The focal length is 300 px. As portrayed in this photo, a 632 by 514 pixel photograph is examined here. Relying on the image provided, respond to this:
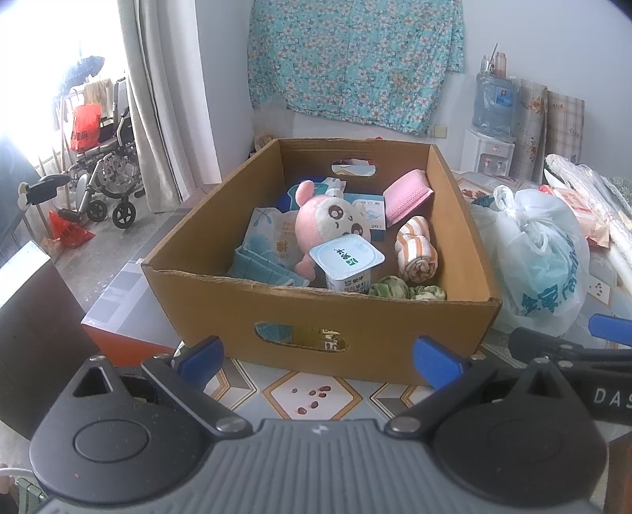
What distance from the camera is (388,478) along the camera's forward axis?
4.6 cm

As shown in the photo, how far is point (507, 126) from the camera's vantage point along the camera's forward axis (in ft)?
4.592

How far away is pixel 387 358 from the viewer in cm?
23.2

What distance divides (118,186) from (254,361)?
6.016 ft

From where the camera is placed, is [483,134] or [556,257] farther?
[483,134]

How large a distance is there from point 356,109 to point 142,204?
1.520 m

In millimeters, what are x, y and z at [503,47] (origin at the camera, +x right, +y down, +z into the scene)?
(1152, -1418, 1201)

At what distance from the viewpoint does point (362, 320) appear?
20.9 centimetres

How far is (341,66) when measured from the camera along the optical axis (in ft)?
5.102

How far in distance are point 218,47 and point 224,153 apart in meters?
0.630

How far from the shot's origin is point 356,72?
157.3cm

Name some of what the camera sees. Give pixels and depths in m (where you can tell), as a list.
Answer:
- yogurt cup (348,259): 0.301 m
- cardboard box (316,316): 0.216 m
- blue-and-white carton (371,216)

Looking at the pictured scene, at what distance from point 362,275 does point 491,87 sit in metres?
1.777

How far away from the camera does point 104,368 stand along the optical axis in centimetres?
7.5

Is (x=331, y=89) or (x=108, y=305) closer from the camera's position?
(x=108, y=305)

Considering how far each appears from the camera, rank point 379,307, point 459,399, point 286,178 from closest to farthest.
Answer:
point 459,399, point 379,307, point 286,178

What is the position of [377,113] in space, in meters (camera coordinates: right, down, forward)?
(0.372, -1.040, 1.728)

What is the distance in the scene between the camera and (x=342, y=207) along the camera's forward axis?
0.342 meters
